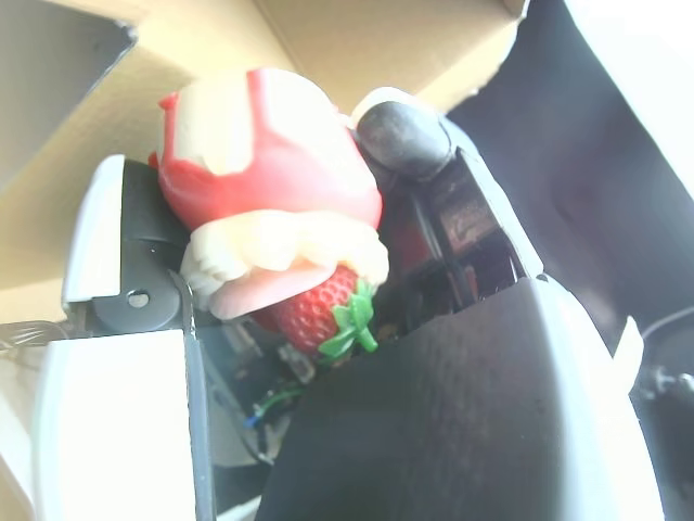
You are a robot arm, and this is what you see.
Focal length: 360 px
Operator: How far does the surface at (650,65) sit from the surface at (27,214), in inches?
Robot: 18.6 inches or so.
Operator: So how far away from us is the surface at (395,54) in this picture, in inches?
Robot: Approximately 9.5 inches.
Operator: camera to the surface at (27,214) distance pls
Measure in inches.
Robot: I'd say 4.5 inches.
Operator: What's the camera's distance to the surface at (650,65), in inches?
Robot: The depth is 13.1 inches.
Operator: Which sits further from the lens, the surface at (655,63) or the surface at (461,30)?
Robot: That would be the surface at (655,63).
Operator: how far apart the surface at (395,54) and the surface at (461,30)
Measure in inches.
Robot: Looks like 1.8 inches.
